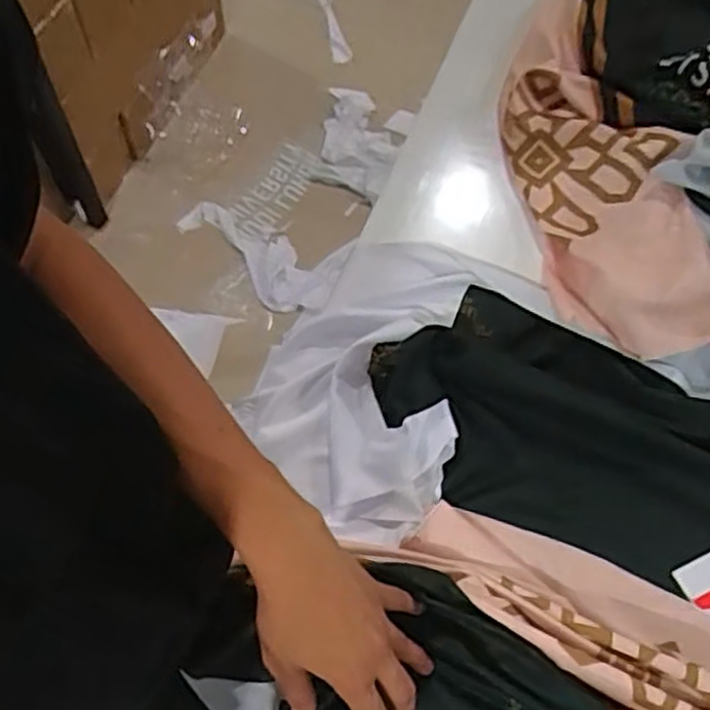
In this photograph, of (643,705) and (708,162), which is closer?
(643,705)

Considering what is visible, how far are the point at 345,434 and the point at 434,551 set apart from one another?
0.122m

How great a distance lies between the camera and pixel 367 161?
190.6 centimetres

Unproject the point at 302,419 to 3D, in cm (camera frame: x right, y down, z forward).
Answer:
(-4.4, 5.6, 61.8)

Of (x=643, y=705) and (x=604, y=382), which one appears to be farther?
(x=604, y=382)

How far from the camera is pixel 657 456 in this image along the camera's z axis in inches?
23.17

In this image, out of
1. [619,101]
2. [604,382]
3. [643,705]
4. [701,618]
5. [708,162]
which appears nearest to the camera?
[643,705]

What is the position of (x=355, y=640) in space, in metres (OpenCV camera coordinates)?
(0.000, 0.168, 0.417)

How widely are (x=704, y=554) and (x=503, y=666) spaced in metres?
0.184

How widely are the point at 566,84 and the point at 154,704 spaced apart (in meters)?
0.675

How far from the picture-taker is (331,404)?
0.617 m

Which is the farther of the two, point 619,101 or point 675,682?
point 619,101

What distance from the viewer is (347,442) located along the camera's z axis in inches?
23.73

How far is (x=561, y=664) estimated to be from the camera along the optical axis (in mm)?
493

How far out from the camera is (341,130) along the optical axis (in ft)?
6.424

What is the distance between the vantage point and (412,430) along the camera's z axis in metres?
0.600

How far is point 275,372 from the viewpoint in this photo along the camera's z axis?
644 millimetres

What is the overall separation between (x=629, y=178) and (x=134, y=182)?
55.56 inches

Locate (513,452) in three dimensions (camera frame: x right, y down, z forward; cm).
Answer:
(12.7, 8.1, 59.7)

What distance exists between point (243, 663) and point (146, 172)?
158.2 cm

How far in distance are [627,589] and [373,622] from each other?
22.7 centimetres

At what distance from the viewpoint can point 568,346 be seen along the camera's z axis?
0.643 metres

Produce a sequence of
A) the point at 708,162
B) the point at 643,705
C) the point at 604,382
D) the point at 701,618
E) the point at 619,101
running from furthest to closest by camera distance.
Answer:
the point at 619,101, the point at 708,162, the point at 604,382, the point at 701,618, the point at 643,705
